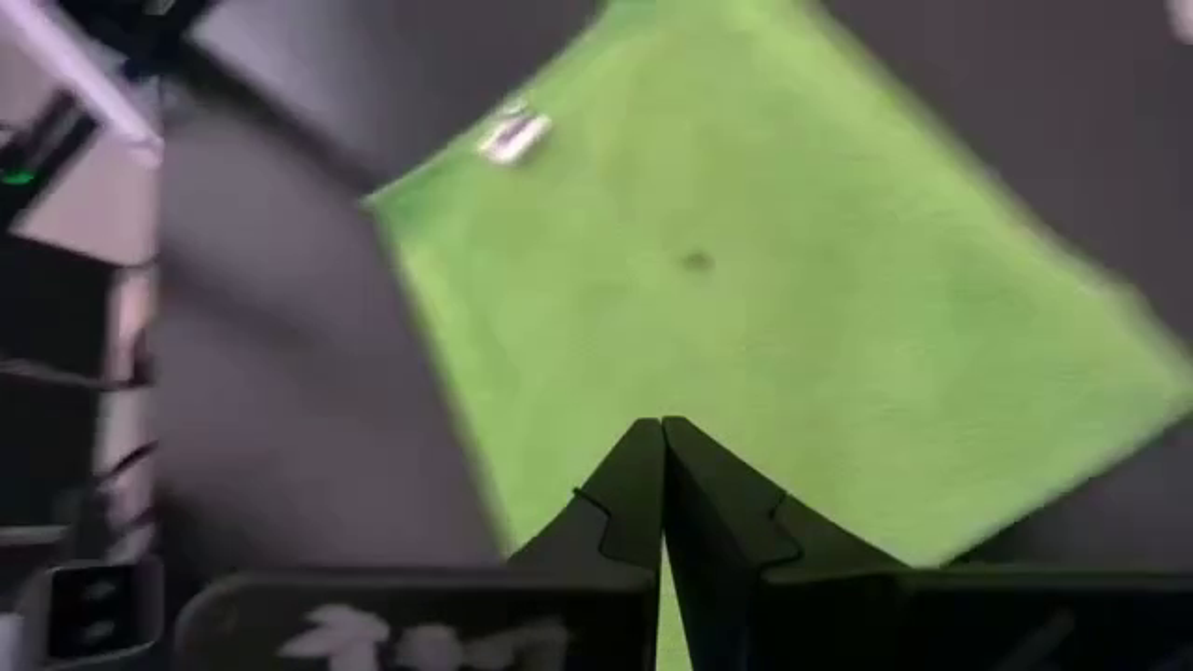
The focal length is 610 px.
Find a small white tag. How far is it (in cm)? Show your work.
Location: (519, 129)
Opposite edges: (496, 162), (532, 112)
Apparent size = √((532 − 496)² + (162 − 112)²) = 62 px
Physical size ≈ 2.5 cm
Distance from the camera = focal length × physical size / apparent size = 610 × 2.5 / 62 = 24.6 cm
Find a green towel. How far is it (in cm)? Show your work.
Location: (748, 261)
Opposite edges: (510, 525), (964, 153)
Apparent size = √((964 − 510)² + (525 − 153)²) = 587 px
Physical size ≈ 17.0 cm
Distance from the camera = focal length × physical size / apparent size = 610 × 17.0 / 587 = 17.7 cm
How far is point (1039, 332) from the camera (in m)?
0.14
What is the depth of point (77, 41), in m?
0.42
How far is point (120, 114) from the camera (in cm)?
42.8
